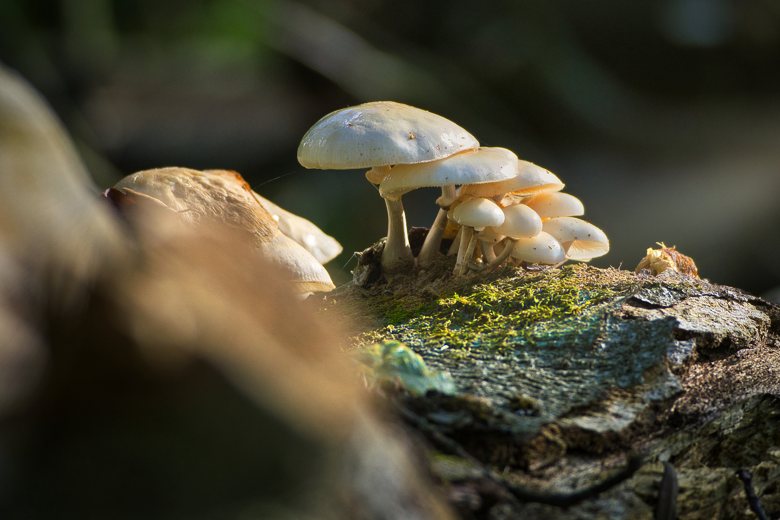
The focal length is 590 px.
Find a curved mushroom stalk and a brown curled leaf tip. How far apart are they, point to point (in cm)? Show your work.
Curved mushroom stalk: pixel (437, 227), depth ≈ 17.0 cm
Brown curled leaf tip: pixel (667, 261), depth ≈ 15.9 cm
Offset across the image ≈ 6.2 cm
Depth offset = 17.0 - 15.9 = 1.1 cm
Straight-line distance = √(offset across the image² + depth offset²) = √(6.2² + 1.1²) = 6.3 cm
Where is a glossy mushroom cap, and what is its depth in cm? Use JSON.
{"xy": [232, 213], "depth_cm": 15.8}
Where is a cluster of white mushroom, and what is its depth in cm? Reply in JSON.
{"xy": [471, 209], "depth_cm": 14.0}
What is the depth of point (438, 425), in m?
0.09
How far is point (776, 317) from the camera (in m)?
0.14
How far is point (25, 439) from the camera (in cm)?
6.7
